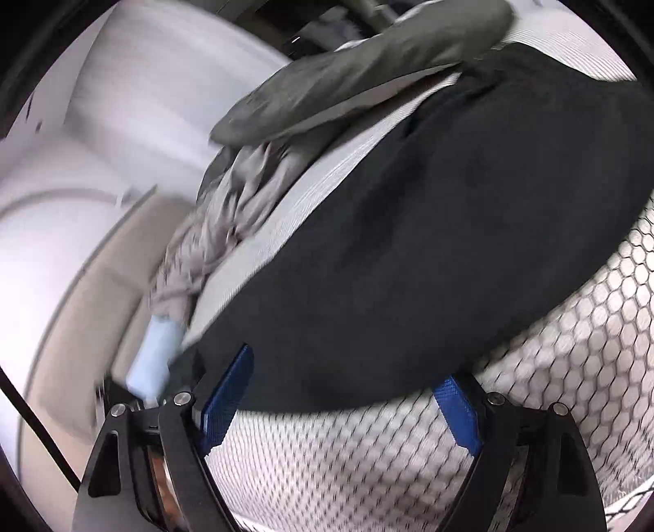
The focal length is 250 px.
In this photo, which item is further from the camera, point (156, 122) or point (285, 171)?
point (156, 122)

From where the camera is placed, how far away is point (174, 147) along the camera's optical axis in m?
1.351

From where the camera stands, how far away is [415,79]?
34.2 cm

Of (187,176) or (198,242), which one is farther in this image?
(187,176)

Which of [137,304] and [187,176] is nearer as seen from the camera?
[137,304]

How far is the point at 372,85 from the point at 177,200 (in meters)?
1.810

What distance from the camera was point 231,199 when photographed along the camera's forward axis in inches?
27.66

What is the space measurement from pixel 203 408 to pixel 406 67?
51.7 centimetres

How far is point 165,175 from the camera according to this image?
149.5 cm

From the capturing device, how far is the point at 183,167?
1.479m

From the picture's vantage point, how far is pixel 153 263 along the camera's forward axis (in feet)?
4.082

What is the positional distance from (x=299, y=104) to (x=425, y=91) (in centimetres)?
25.4

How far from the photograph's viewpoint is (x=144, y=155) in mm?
1327

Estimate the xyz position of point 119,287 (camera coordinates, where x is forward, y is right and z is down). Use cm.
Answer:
(102.2, -118.9, 4.8)

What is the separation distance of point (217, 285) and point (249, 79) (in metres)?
1.306

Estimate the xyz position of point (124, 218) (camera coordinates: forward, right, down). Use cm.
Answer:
(122.8, -141.4, -40.3)

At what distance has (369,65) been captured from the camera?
33.1cm
